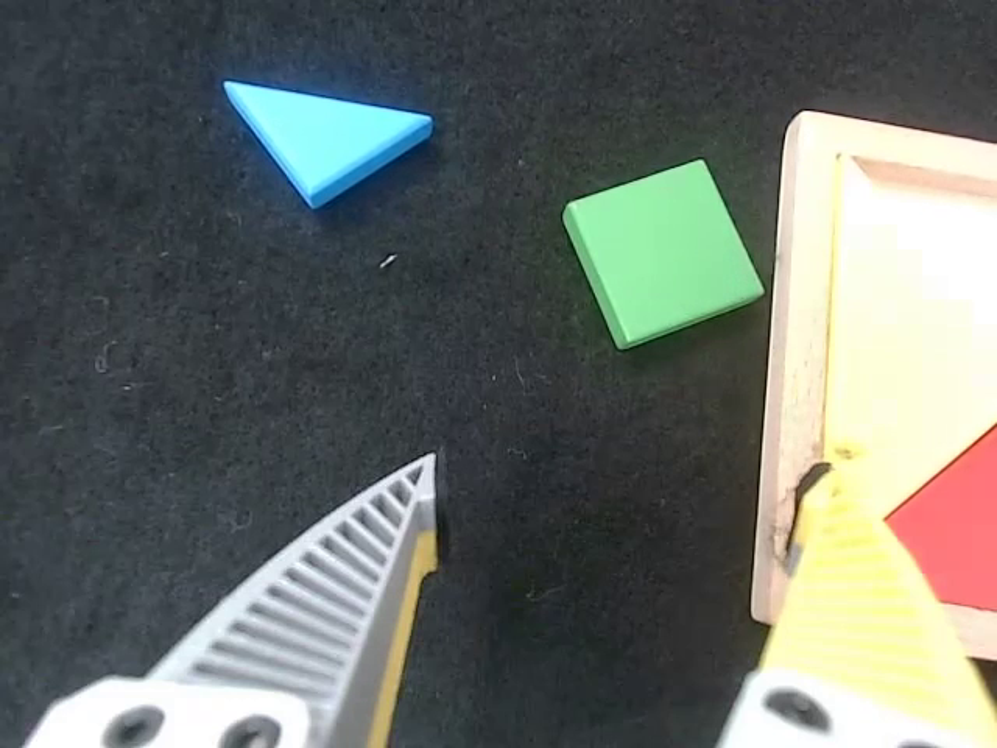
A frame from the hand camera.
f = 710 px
Estimate the real-world distance between the light blue triangle at <331, 134> and the green square at <665, 248>. -> 0.079 m
Width across the green square at <665, 248>, please. -> 0.036 m
Guess how far the light blue triangle at <331, 134> is from the lens. -> 0.159 m
